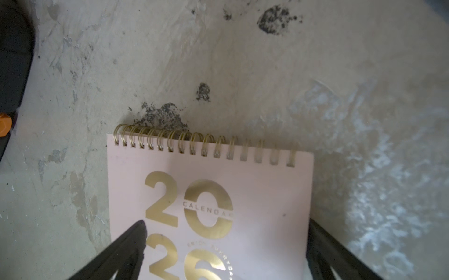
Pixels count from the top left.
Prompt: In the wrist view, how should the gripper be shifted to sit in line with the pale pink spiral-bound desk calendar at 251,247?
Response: 1.6cm to the right and 0.7cm down.

